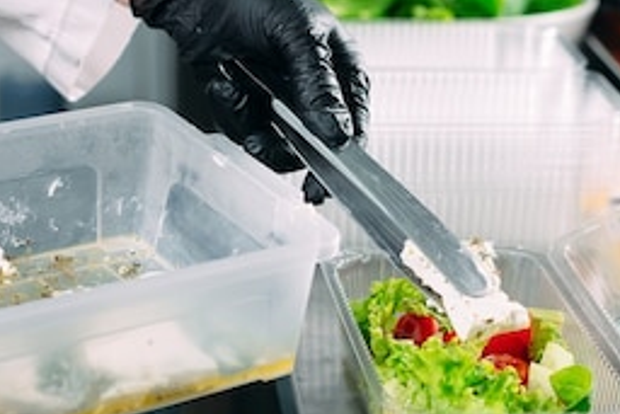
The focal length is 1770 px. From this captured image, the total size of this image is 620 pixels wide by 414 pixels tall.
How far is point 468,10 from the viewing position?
1.84 meters

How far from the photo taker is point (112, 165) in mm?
1250

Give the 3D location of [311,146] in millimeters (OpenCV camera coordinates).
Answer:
(1, -41, 1215)

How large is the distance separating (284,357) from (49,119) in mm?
264

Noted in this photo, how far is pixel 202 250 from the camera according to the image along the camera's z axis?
117 centimetres

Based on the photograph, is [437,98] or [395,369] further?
[437,98]

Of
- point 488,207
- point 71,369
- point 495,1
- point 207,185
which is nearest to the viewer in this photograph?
point 71,369

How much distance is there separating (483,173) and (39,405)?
1.77ft

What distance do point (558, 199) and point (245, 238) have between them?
387mm

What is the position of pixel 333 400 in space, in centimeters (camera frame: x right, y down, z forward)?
(2, 14, 125)

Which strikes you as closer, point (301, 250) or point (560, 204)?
point (301, 250)

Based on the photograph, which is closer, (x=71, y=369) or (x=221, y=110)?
(x=71, y=369)

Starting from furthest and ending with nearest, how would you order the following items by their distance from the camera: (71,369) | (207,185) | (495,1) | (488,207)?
(495,1) → (488,207) → (207,185) → (71,369)

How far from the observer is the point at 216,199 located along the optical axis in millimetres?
1169

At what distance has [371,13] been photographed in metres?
1.86

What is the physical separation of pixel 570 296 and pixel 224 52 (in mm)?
326

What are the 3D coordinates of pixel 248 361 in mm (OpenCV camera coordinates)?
(-37, 93, 1061)

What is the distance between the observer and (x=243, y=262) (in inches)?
40.2

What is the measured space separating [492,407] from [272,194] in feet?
0.62

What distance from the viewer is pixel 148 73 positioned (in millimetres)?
2801

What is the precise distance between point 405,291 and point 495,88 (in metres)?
0.38

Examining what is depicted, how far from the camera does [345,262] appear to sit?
1306mm

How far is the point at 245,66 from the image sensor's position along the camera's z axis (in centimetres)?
135
